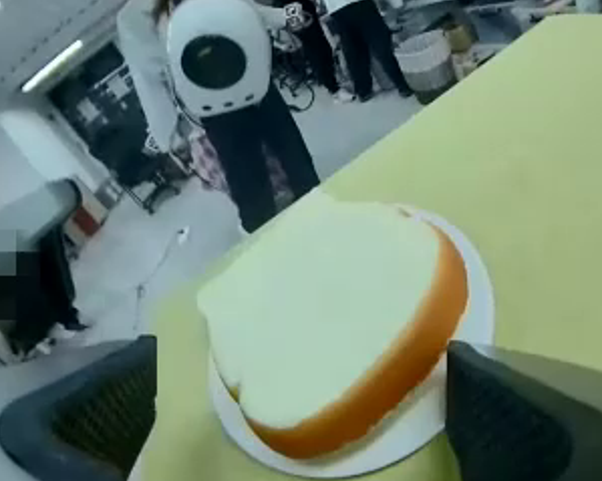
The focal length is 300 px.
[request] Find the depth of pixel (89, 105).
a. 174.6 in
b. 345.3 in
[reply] a.
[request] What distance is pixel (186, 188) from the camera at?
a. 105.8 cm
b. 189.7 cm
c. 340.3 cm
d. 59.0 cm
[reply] c.
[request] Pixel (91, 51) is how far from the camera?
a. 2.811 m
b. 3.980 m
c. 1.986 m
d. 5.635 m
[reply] b.
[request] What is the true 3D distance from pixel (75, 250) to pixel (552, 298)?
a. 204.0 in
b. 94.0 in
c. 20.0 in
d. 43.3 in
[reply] a.
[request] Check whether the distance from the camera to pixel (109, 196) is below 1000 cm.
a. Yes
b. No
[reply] a.
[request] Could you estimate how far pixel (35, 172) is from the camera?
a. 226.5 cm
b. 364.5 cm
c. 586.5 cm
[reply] b.
